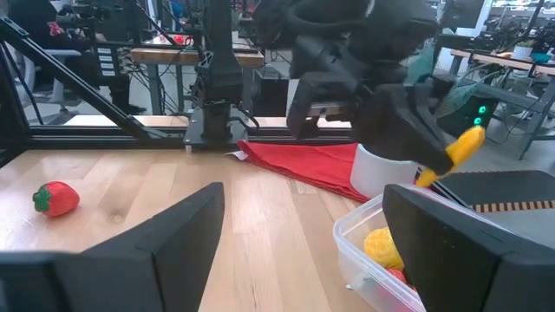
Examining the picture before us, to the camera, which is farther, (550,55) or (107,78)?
(550,55)

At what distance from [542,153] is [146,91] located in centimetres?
360.0

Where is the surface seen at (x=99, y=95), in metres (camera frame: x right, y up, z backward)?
(-0.325, 0.104, -0.510)

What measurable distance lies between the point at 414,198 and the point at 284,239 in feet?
0.967

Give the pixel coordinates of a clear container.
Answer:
(373, 247)

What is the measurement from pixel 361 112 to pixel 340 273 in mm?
193

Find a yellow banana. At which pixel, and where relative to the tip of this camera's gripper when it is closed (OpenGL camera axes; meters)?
(459, 148), offset (0.123, 0.021, -0.094)

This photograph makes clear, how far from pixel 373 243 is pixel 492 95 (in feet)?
10.506

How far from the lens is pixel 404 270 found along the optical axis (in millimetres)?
302

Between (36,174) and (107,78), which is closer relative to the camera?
(36,174)

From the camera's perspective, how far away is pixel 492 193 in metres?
2.019

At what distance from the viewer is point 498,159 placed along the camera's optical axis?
255.9 centimetres

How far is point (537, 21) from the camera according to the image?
300.2 cm

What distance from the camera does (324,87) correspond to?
0.703 ft

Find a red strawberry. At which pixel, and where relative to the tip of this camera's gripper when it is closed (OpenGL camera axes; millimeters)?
(55, 198), offset (-292, -41, -245)

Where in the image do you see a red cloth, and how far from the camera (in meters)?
[303,165], 0.528 meters

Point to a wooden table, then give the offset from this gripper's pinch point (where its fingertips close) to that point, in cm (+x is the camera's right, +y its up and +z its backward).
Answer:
(154,192), offset (-19.9, -4.4, -32.4)

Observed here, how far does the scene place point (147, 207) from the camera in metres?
0.401

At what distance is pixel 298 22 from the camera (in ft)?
0.982

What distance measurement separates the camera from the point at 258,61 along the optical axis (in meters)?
1.746

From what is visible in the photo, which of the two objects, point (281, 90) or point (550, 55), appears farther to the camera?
point (550, 55)

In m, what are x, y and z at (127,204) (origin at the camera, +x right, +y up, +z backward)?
(-0.217, -0.075, -0.405)
